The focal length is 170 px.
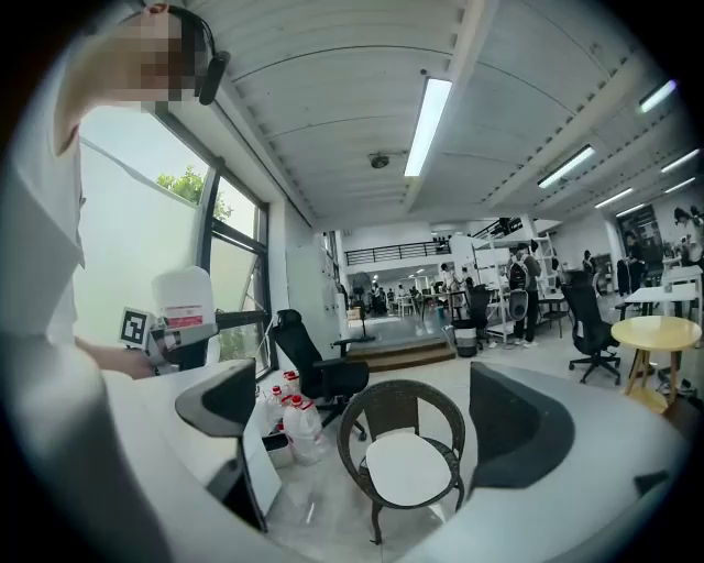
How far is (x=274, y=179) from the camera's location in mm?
1751

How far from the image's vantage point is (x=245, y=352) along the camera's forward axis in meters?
1.555

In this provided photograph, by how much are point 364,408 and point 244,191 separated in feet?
7.790

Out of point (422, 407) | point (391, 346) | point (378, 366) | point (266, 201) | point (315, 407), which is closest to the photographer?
point (315, 407)

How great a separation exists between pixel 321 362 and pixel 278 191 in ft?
6.768

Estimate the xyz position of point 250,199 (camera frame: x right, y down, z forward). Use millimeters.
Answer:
(-1319, -1041, 1764)

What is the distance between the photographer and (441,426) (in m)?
1.018

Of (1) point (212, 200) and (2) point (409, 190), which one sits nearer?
(1) point (212, 200)

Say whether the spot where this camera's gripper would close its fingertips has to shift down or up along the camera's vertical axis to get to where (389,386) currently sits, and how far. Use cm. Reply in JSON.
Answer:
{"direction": "down", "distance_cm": 50.1}

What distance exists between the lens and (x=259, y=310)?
1770mm

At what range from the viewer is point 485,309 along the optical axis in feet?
8.186

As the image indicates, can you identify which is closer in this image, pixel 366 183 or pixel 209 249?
pixel 209 249

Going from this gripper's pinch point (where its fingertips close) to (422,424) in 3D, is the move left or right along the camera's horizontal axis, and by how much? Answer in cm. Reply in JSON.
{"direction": "right", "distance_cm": 58.0}

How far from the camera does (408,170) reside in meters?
1.695

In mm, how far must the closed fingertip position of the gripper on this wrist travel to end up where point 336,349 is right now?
2043

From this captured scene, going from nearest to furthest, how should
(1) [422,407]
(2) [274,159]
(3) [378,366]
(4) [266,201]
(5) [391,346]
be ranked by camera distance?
(1) [422,407], (2) [274,159], (4) [266,201], (3) [378,366], (5) [391,346]

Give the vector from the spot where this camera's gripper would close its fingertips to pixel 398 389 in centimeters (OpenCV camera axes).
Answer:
(23.7, 51.6, 66.8)

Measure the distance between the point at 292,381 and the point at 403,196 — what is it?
10.792ft

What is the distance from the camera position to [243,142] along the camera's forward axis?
1.107 m

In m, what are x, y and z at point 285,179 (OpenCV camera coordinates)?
(-0.900, -1.326, 1.859)

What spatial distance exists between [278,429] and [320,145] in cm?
278.3

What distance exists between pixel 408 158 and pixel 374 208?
1698 mm

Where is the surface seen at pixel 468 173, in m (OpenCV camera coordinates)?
(1.865, -1.804, 2.142)

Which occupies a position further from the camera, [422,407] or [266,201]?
[266,201]

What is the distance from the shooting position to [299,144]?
1.542 metres

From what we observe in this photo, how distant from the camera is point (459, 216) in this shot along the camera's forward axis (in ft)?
10.228

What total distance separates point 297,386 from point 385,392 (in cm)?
84.8
